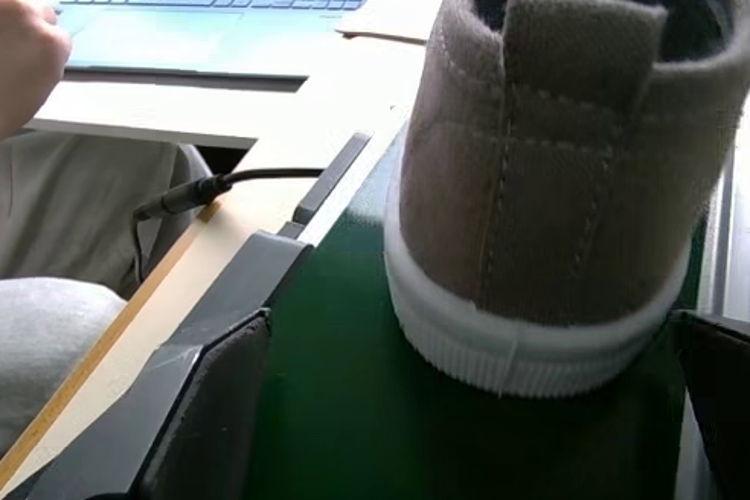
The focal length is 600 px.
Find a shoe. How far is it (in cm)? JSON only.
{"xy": [592, 63], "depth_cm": 6.4}
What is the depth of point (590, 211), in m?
0.081
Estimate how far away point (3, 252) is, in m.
0.608
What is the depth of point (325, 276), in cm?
12.7
